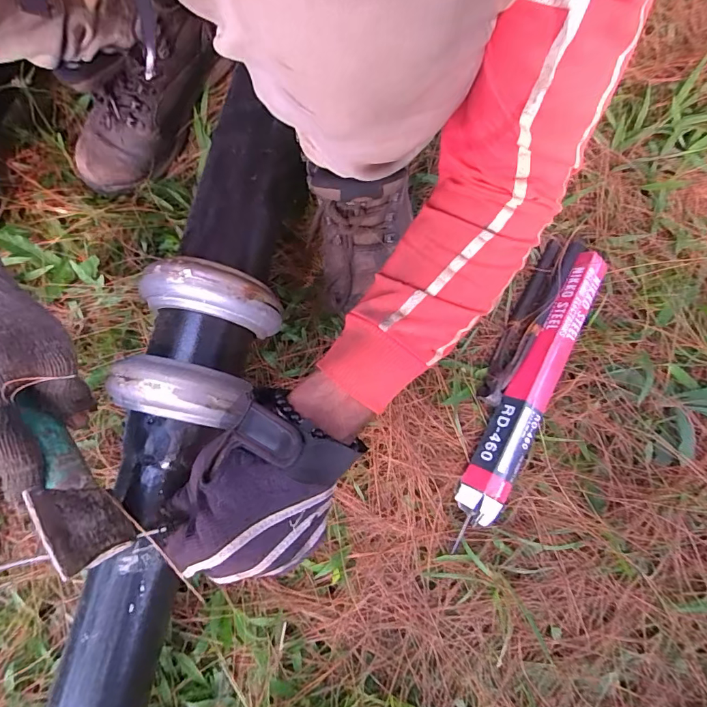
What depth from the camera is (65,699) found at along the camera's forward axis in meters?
0.329

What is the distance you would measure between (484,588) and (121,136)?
2.154 ft

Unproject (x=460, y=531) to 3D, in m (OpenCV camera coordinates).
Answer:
(0.112, 0.186, 0.463)

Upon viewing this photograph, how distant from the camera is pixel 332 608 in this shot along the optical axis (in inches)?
17.35

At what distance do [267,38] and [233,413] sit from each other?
0.899ft

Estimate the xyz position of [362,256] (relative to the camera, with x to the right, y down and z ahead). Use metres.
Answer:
(0.009, -0.107, 0.491)

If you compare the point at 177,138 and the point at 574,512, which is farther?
the point at 177,138

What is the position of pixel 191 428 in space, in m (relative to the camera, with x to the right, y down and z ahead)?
(-0.133, 0.061, 0.363)

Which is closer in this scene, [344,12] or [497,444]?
[344,12]

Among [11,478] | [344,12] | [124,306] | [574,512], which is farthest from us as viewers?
[124,306]

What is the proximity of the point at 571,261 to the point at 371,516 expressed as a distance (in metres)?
0.367

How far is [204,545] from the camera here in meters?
0.273

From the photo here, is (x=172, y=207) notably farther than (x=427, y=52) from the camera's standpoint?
Yes

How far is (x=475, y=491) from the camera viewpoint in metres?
0.460

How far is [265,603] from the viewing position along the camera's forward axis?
1.464 ft

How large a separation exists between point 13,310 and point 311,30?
267mm

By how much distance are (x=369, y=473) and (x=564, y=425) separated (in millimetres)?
221

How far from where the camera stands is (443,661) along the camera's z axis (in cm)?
44.4

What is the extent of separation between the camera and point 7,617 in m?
0.449

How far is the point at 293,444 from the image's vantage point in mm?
264

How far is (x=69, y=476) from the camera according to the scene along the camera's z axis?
31.6cm

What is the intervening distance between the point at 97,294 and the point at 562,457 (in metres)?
0.556

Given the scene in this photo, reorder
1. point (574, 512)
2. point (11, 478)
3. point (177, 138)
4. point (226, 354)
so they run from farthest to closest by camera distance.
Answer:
point (177, 138) → point (574, 512) → point (226, 354) → point (11, 478)
